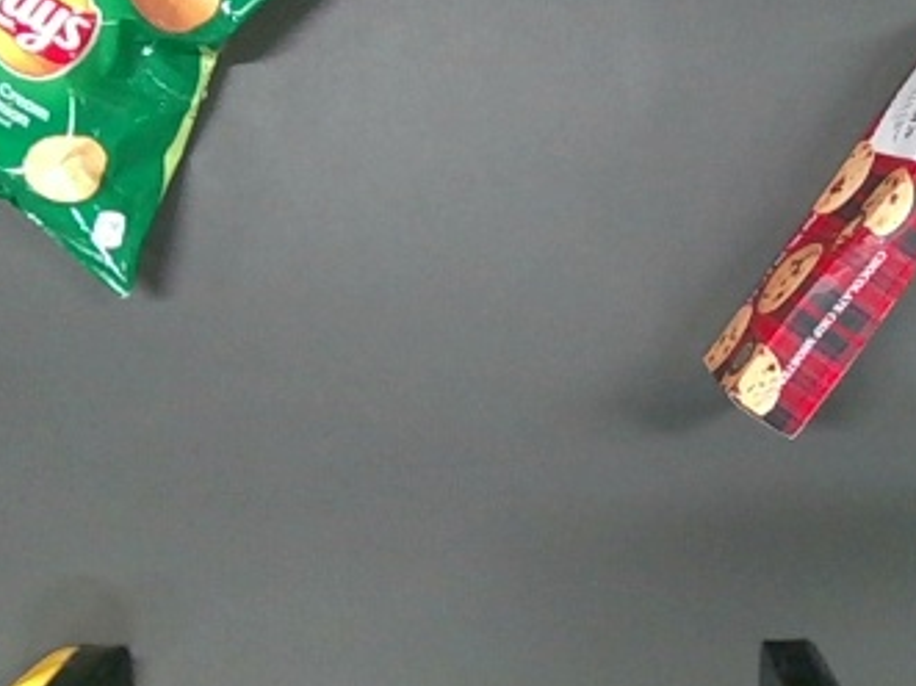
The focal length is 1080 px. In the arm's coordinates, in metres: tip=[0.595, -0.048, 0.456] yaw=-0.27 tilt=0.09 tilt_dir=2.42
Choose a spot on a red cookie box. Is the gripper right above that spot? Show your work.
Red cookie box: pixel (892, 214)
Spot straight below the gripper: (557, 296)
Error right in the picture ≈ 0.159 m
Error up in the picture ≈ 0.049 m
Picture right, in the arm's axes = (cos(yaw), sin(yaw)) = (cos(-0.27), sin(-0.27)) = (0.964, -0.267)
Picture up, in the arm's axes = (-sin(yaw), cos(yaw)) = (0.267, 0.964)
Move = error right × picture right + error up × picture up = 0.159 × (0.964, -0.267) + 0.049 × (0.267, 0.964) = (0.166, 0.005) m
Target = tip + move = (0.595, -0.048) + (0.166, 0.005) = (0.761, -0.043) m
Length of the move = √(0.166² + 0.005²) = 0.166 m
Lined up (within 0.02 m)? 0.166 ≥ 0.02, so no
